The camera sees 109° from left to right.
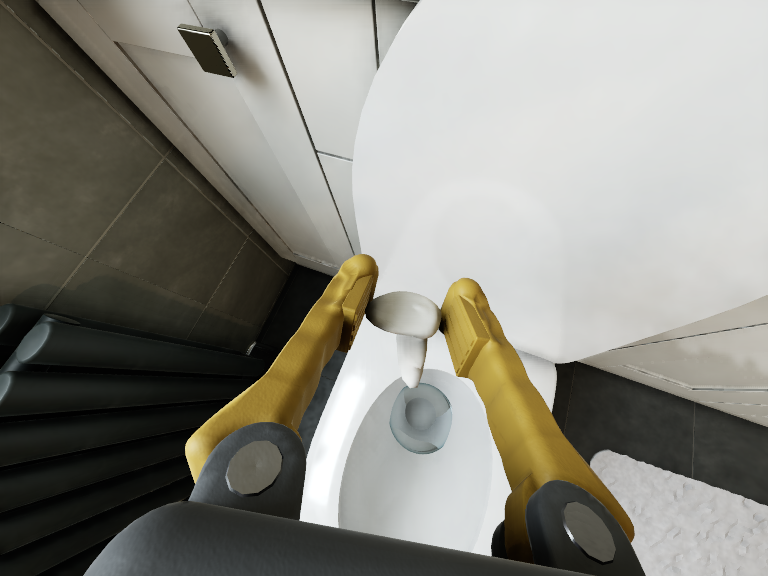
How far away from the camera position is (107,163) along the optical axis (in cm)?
41.6

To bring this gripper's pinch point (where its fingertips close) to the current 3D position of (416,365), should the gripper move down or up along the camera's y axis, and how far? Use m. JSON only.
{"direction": "down", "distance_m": 0.031}

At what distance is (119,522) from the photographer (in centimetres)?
49.4

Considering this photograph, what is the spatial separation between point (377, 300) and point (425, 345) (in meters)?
0.031

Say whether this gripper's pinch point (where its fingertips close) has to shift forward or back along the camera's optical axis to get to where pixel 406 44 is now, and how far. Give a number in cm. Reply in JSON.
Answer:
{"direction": "forward", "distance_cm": 2.5}

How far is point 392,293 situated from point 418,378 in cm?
4.2

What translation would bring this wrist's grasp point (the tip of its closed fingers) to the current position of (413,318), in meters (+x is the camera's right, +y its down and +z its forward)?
(0.000, 0.011, -0.016)

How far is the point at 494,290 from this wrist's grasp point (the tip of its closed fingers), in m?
0.250

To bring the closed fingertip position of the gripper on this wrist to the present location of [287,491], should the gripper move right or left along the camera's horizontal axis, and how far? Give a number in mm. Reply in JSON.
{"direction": "left", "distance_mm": 29}

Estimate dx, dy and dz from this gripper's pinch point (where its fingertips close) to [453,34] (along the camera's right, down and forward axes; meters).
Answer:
(0.025, -0.140, 0.014)

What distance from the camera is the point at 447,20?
0.145m

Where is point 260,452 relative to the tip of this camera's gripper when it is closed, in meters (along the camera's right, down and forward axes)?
(-0.036, 0.028, -0.084)

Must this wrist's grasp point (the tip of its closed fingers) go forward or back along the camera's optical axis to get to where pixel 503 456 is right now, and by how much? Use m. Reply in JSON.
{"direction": "back", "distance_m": 0.055}

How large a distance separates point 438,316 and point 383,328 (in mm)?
26

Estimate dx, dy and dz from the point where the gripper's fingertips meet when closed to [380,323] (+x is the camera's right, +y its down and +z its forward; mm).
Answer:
(-14, 12, -18)

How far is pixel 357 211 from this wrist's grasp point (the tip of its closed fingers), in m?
0.206

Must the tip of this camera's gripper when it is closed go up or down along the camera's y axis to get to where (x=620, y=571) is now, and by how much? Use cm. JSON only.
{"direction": "down", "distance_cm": 4.7}

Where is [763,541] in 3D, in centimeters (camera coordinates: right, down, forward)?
(94.4, 63.1, 68.3)

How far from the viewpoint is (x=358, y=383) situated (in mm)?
483

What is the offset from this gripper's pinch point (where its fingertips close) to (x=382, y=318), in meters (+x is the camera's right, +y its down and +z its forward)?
(-0.013, 0.011, -0.017)
